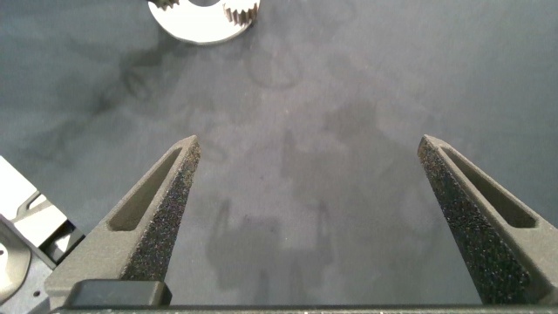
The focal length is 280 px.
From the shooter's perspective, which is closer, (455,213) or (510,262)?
(510,262)

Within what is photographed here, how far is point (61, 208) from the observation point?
0.977ft

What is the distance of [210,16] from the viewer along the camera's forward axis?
0.346 metres

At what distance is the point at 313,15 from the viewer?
1.181 ft

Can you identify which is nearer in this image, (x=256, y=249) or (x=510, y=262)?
(x=510, y=262)

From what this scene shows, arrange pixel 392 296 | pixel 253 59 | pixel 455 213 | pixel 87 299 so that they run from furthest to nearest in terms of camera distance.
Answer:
pixel 253 59 > pixel 392 296 > pixel 455 213 > pixel 87 299

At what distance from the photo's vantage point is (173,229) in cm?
9.6

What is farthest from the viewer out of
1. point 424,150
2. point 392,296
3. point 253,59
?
point 253,59

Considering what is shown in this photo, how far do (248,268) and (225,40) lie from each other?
26.6cm

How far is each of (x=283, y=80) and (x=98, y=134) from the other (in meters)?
0.220

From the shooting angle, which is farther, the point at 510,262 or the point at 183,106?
the point at 183,106

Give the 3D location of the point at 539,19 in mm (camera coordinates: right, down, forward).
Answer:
(342, -184, 378)

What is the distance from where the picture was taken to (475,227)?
0.086m

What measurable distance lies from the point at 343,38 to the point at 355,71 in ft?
0.154

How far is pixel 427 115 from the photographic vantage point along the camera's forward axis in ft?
1.117

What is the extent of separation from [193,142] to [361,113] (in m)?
0.259

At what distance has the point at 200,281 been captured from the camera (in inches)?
11.46

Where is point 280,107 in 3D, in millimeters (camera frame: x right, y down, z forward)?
(-3, -58, 333)

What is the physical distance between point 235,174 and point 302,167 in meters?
0.075

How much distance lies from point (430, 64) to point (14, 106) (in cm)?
49.3

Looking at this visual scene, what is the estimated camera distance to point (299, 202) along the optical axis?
0.312 meters

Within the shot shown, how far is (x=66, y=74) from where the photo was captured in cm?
32.7

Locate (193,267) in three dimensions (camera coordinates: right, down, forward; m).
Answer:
(-0.094, 0.114, 0.293)
